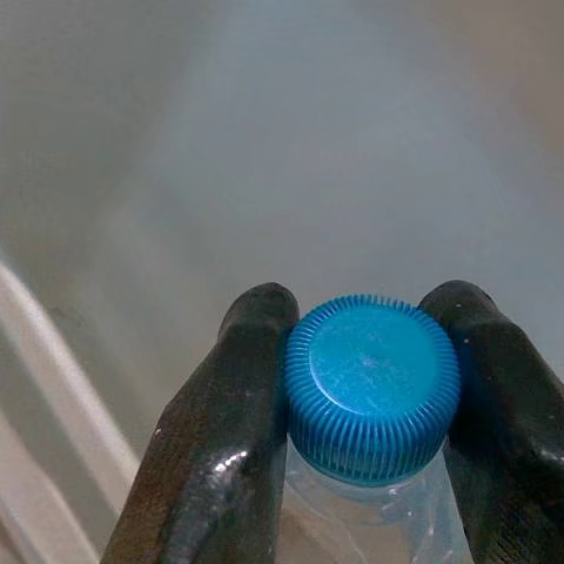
1. What's the grasp width for the blue cap, in m?
0.026 meters
2. what depth is the blue cap at
Use m.
0.069 meters
